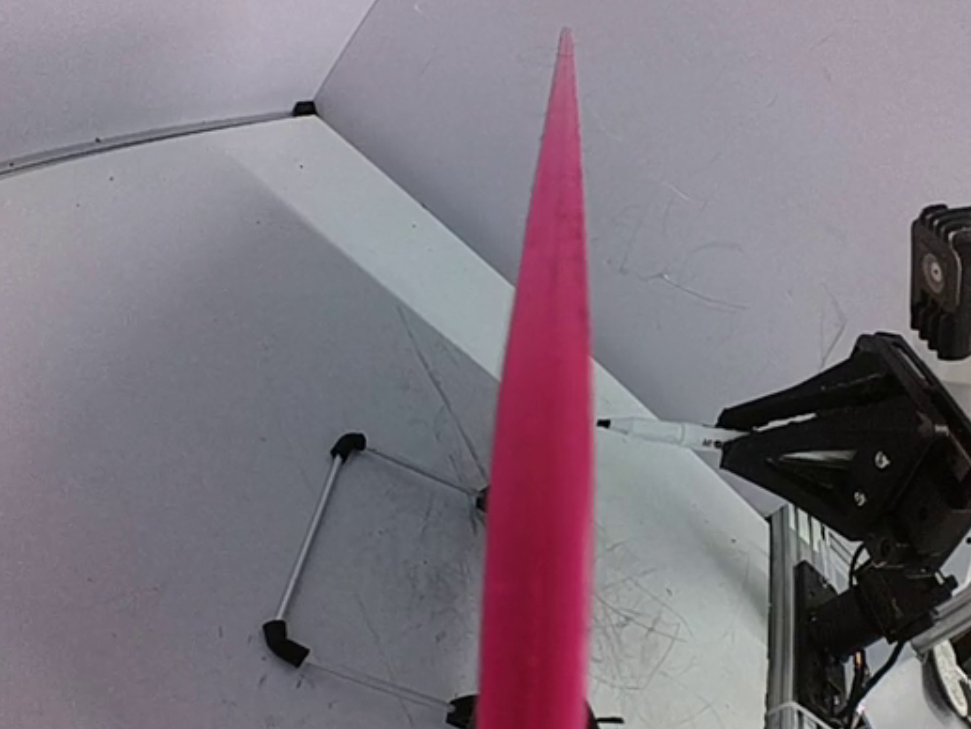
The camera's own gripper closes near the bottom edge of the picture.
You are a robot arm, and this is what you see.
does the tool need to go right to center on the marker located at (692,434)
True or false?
true
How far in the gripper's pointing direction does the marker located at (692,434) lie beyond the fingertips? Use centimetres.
15.2 centimeters more.
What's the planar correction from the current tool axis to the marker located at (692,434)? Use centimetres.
You'd move 6.0 centimeters right and 3.2 centimeters down.
